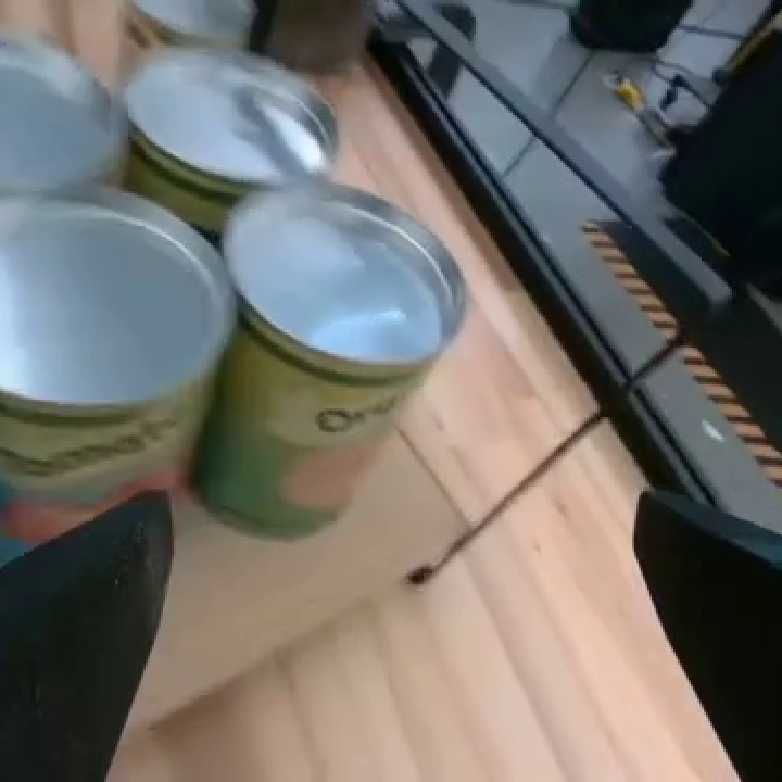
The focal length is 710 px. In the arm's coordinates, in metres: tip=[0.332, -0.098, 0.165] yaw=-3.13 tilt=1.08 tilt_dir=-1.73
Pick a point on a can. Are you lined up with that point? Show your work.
Can: pixel (346, 274)
Spot straight below the gripper: (343, 611)
Offset right in the picture ≈ -0.001 m
Offset up in the picture ≈ 0.093 m
Picture right, in the arm's axes = (cos(yaw), sin(yaw)) = (cos(-3.13), sin(-3.13)) = (-1.000, -0.012)
Picture up, in the arm's axes = (-sin(yaw), cos(yaw)) = (0.012, -1.000)
Move = offset right × picture right + offset up × picture up = -0.001 × (-1.000, -0.012) + 0.093 × (0.012, -1.000) = (0.002, -0.093) m
New position = tip + move = (0.332, -0.098) + (0.002, -0.093) = (0.334, -0.191) m
Length of the move = √(0.002² + (-0.093)²) = 0.093 m
Lined up (within 0.02 m)? 0.093 ≥ 0.02, so no
